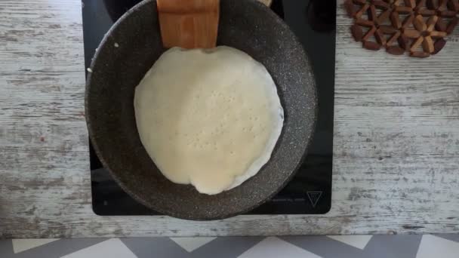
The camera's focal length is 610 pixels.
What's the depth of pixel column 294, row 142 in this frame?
About 70.7 cm

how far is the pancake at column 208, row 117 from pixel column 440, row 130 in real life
About 29.5 cm

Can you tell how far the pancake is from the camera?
About 72.0 cm

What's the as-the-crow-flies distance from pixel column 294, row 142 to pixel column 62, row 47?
About 30.4 cm

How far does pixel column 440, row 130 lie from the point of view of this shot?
About 76.8 cm

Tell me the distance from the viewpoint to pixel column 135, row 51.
About 70.2 cm

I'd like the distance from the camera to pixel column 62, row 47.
About 74.2 cm

